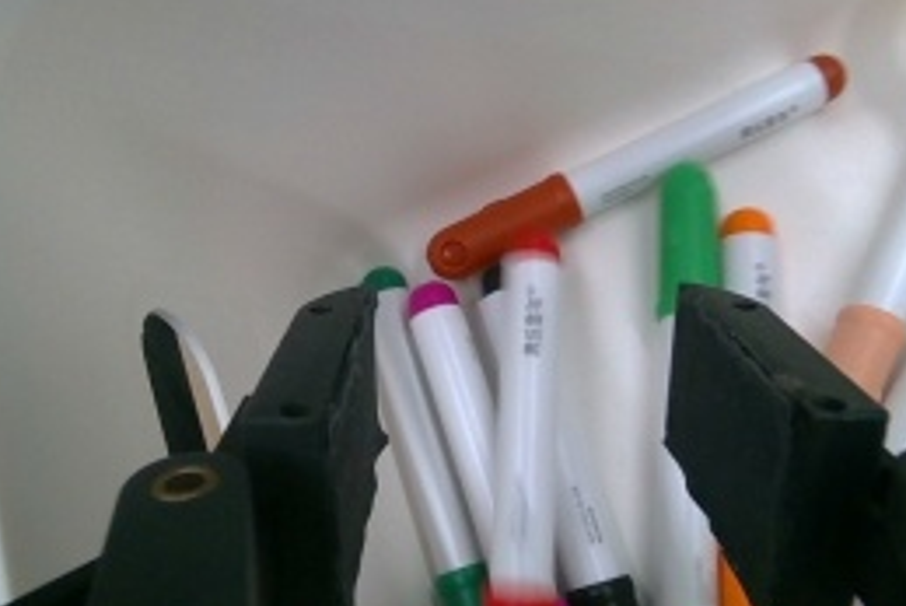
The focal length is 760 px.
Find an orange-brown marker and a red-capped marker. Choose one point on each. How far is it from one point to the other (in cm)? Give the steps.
Orange-brown marker: pixel (631, 166), depth ≈ 22.0 cm
Red-capped marker: pixel (522, 464), depth ≈ 20.3 cm
Difference across the image ≈ 8.8 cm
Depth difference = 22.0 - 20.3 = 1.7 cm
Distance = sqrt(difference across the image^2 + depth difference^2) = sqrt(8.8^2 + 1.7^2) = 9.0 cm
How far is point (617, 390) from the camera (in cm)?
21.4
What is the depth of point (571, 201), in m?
0.22
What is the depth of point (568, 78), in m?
0.20
